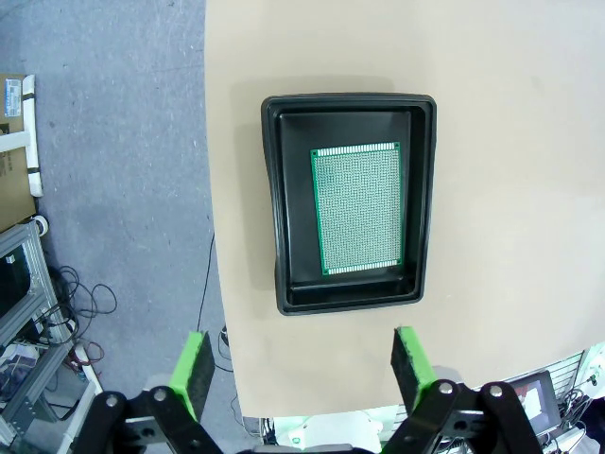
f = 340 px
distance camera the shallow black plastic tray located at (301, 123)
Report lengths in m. 0.272 meters
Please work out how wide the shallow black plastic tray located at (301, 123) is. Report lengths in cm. 13.3 centimeters
